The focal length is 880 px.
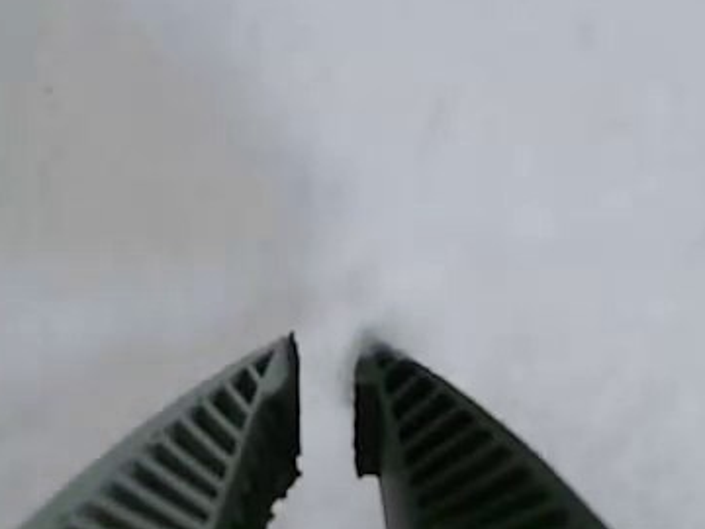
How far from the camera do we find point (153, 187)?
0.15 meters

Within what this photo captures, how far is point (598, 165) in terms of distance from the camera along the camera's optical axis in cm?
14.8

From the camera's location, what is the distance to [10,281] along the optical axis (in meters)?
0.15

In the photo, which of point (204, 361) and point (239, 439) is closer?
point (239, 439)

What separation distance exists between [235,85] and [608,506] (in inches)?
3.80

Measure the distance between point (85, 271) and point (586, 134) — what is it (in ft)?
0.28

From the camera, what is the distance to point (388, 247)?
5.86 inches

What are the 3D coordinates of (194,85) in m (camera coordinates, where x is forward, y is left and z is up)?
(0.143, 0.026, 0.029)

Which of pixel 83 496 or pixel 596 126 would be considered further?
pixel 596 126

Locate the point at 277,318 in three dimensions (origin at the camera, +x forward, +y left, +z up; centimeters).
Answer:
(15.0, 1.3, -0.9)

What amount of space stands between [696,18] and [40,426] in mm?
129

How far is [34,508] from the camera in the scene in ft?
0.50

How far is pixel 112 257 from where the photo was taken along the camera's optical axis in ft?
0.48

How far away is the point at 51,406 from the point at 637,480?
0.10 m

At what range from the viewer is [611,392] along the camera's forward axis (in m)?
0.15

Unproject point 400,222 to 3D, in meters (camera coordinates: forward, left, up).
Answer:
(0.148, -0.008, 0.007)

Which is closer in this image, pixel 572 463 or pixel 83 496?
pixel 83 496

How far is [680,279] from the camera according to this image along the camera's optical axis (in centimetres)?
15.2

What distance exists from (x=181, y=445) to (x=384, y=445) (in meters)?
0.03

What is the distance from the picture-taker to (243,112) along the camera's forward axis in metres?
0.14

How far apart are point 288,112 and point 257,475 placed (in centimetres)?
6.2
